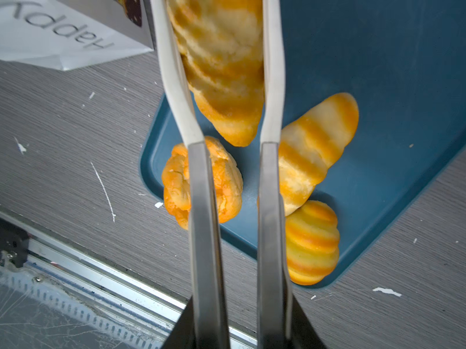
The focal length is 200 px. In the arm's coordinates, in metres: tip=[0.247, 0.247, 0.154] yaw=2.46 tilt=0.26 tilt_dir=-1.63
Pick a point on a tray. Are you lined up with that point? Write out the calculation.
Tray: pixel (414, 90)
Where the gripper would land: (259, 190)
Gap right in the image ≈ 0.142 m
Gap up in the image ≈ 0.098 m
Image right, in the arm's axes = (cos(yaw), sin(yaw)) = (cos(2.46), sin(2.46)) = (-0.777, 0.630)
Image up, in the arm's axes = (-sin(yaw), cos(yaw)) = (-0.630, -0.777)
Move = gap right × image right + gap up × image up = 0.142 × (-0.777, 0.630) + 0.098 × (-0.630, -0.777) = (-0.172, 0.013) m
Goal = tip + move = (0.247, 0.247) + (-0.172, 0.013) = (0.075, 0.260) m
Distance to move = √((-0.172)² + 0.013²) = 0.172 m
Lined up (within 0.02 m)? 0.172 ≥ 0.02, so no
